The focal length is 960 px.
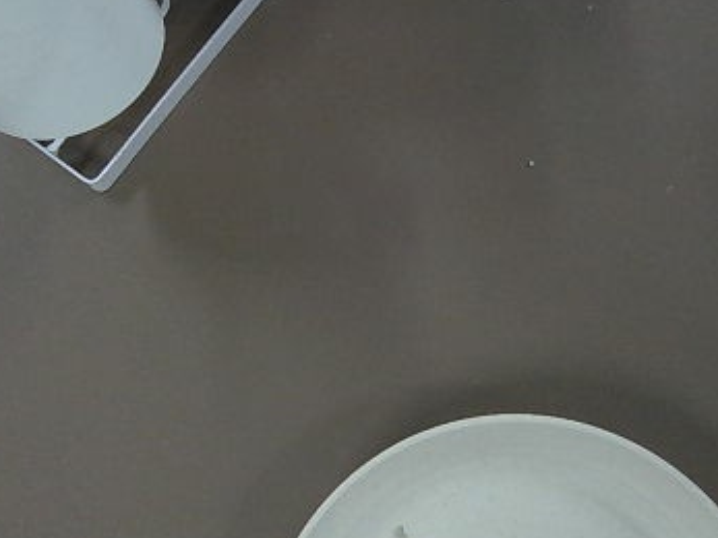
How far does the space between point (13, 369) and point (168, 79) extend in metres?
0.143

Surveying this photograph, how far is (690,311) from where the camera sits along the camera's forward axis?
405mm

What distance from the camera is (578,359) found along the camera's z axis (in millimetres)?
404

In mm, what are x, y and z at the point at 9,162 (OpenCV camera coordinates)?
(-156, -47, 430)

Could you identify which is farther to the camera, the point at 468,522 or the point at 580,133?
the point at 580,133

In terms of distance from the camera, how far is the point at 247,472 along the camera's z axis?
0.401 metres

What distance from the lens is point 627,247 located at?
1.349 ft

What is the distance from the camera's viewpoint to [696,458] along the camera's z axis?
1.294 ft

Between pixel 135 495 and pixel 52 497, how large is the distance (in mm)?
35

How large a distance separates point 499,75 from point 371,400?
0.507 feet

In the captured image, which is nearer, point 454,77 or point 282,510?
point 282,510

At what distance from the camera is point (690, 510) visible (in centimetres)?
37.2

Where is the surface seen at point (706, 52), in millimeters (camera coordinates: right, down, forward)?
(154, -96, 425)

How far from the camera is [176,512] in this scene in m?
0.399

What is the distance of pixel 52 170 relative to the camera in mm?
428

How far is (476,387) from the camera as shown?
15.90 inches

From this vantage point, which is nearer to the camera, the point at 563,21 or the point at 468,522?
the point at 468,522

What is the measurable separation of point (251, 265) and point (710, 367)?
19.8 centimetres

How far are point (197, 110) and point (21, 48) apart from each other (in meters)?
0.135

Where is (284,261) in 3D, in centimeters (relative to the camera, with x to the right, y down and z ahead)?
(-3.2, -0.3, 41.7)

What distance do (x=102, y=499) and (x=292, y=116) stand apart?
0.183 meters
